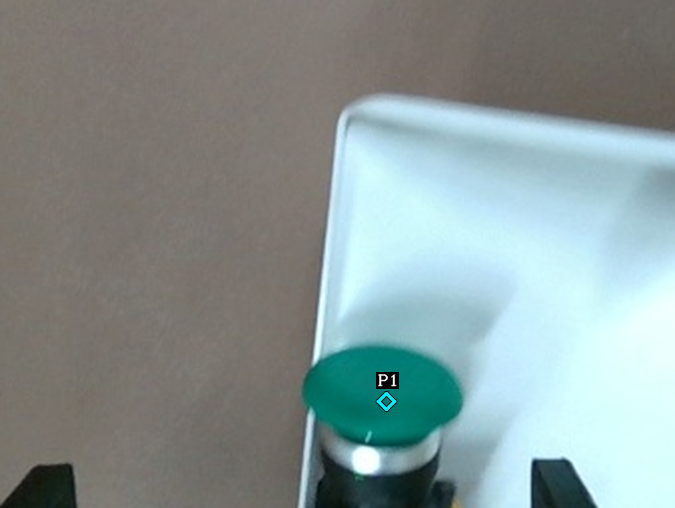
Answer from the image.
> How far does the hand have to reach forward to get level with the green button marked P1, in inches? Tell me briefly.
1.2 in more.
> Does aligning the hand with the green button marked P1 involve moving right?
Yes
